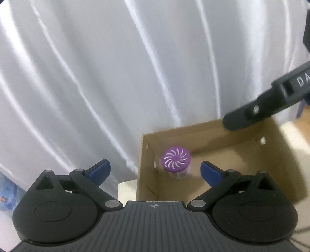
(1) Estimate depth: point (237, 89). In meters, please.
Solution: 0.371 meters.
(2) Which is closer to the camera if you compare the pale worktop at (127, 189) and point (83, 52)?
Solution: Point (83, 52).
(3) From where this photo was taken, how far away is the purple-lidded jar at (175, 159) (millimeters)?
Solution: 310 millimeters.
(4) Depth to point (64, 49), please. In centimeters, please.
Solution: 25.3 centimeters.
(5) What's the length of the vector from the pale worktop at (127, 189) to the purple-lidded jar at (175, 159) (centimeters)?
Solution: 15.5 centimeters.
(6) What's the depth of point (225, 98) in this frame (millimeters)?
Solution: 405 millimeters.
